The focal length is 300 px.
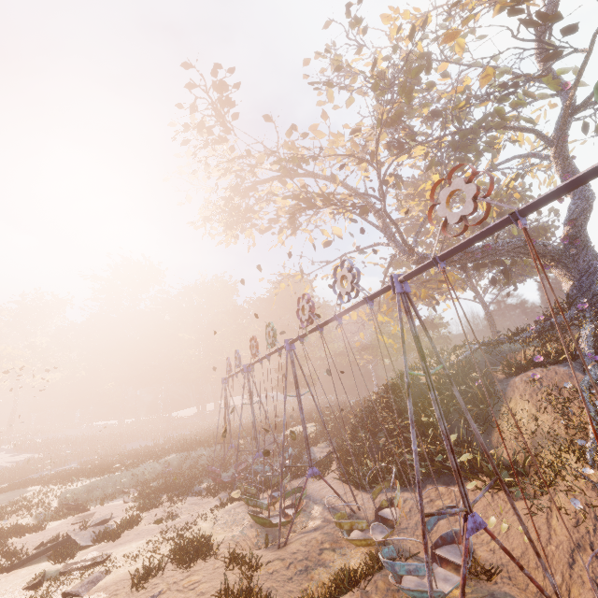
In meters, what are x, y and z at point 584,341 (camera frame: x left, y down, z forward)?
(-11.69, 1.74, 12.24)

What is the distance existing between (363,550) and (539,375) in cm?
891

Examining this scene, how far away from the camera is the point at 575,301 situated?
15.4 metres

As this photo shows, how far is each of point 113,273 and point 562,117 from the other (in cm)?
7928

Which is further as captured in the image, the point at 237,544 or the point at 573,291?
the point at 573,291

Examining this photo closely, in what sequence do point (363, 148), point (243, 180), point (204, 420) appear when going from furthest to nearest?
point (204, 420)
point (363, 148)
point (243, 180)

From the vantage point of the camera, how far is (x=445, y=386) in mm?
13602

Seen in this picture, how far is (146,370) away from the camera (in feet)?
198

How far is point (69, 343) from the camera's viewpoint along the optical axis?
59281mm

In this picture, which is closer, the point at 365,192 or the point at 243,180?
the point at 365,192

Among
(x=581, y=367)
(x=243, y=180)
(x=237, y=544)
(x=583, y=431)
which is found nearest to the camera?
(x=583, y=431)

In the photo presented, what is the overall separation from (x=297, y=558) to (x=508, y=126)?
76.0ft

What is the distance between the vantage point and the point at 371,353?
57.4 metres

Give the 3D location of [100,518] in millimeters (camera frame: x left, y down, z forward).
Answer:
(10272, 11336, 15469)

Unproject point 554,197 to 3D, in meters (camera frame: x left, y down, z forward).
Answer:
(-3.31, -1.31, 3.88)

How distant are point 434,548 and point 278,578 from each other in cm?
405

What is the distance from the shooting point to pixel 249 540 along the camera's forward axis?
10578mm

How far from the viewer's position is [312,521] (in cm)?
1113

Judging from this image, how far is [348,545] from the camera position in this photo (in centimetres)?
891

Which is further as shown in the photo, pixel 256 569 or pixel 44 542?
pixel 44 542

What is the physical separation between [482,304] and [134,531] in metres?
44.7

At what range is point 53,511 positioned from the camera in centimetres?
1798

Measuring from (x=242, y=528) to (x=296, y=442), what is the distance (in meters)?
13.6
